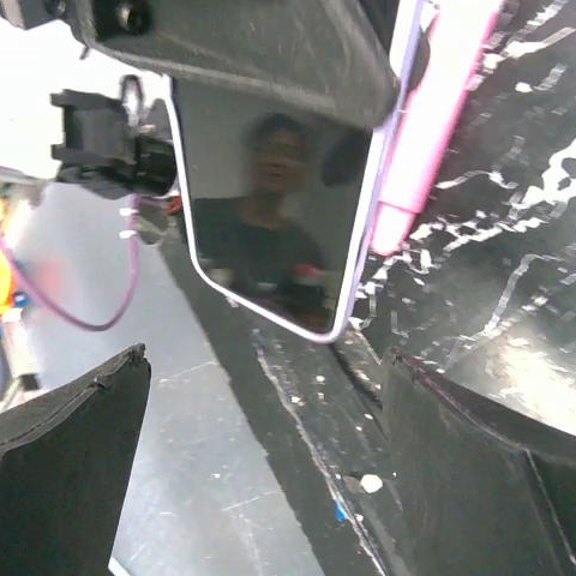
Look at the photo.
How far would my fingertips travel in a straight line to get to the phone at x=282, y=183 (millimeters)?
55 mm
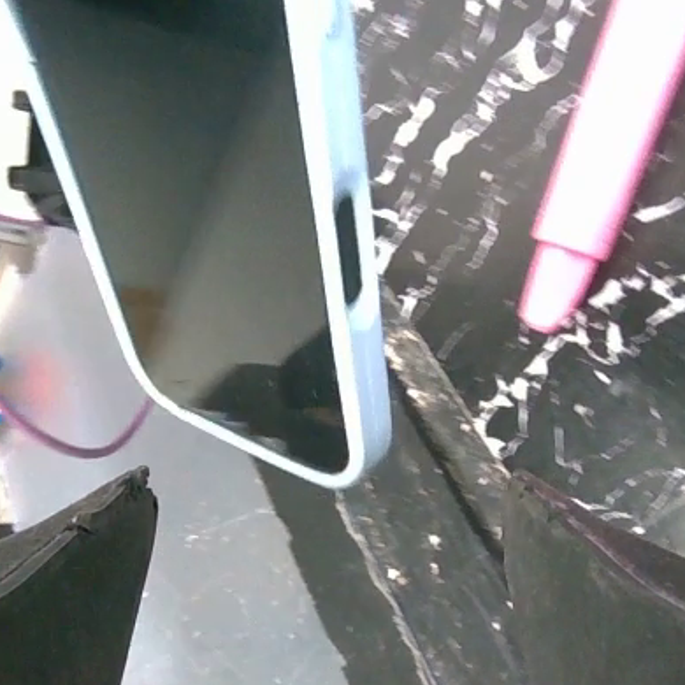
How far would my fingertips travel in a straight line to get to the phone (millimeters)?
78 mm
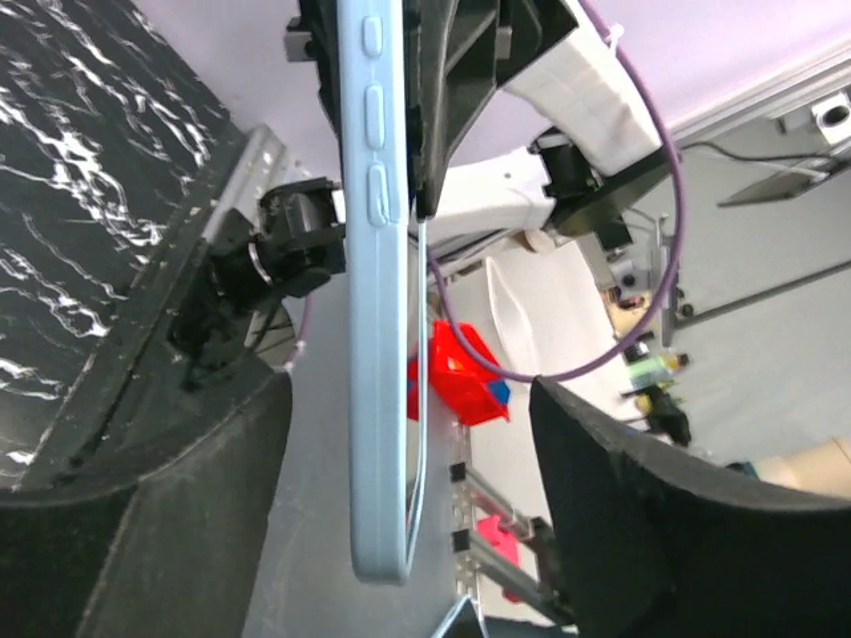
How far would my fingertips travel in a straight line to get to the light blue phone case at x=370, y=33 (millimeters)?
90 mm
